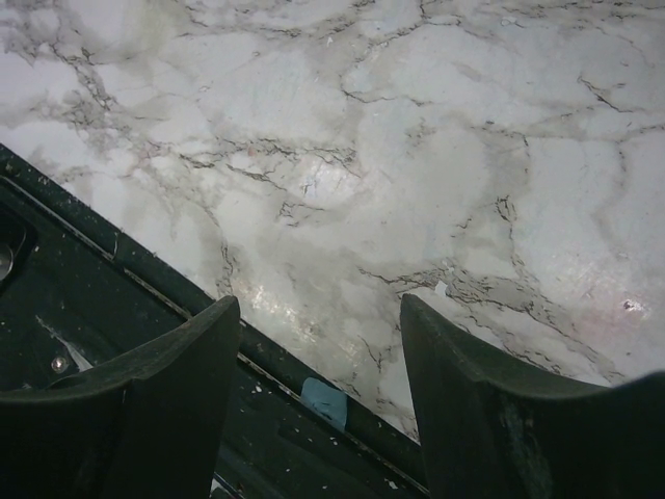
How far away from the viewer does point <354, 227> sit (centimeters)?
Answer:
22.8 cm.
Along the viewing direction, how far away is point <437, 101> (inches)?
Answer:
8.7 in.
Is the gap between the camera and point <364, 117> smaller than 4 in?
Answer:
No.
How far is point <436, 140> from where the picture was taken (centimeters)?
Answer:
21.9 cm.
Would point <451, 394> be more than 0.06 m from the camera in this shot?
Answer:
Yes.
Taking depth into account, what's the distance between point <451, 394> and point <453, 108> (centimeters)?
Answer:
17.5 cm.
